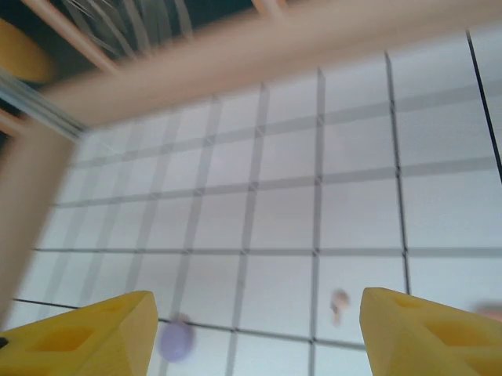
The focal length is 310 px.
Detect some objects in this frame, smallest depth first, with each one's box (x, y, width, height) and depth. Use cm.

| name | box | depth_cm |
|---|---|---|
| purple round object | [158, 321, 35, 41] | 39.7 |
| yellow round object | [0, 20, 54, 63] | 61.0 |

